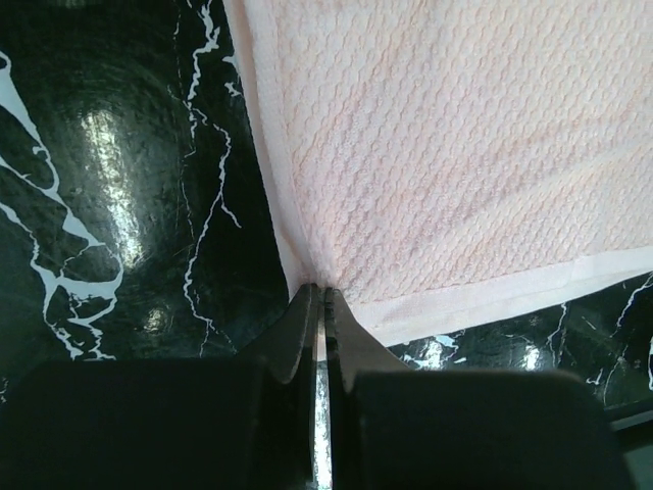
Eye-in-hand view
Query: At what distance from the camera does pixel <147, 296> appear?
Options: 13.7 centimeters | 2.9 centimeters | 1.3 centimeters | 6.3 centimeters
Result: 13.7 centimeters
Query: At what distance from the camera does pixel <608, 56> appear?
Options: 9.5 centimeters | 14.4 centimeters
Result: 14.4 centimeters
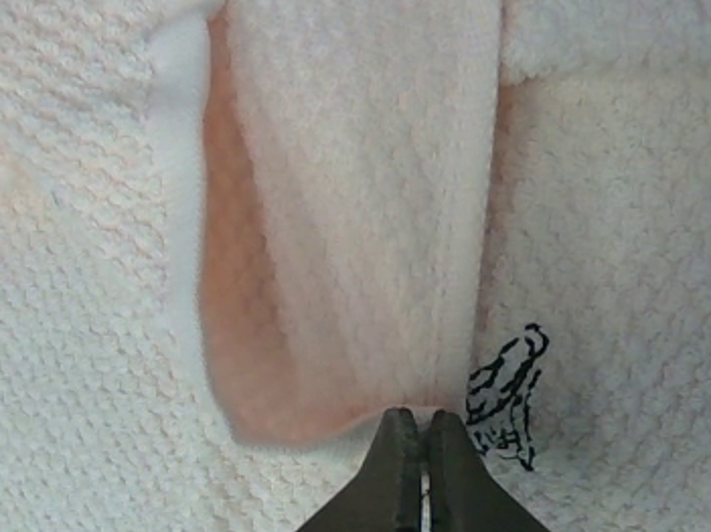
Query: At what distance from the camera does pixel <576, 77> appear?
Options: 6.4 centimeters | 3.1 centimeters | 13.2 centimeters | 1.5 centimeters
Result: 13.2 centimeters
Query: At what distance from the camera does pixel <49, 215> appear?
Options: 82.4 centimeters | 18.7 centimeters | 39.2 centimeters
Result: 18.7 centimeters
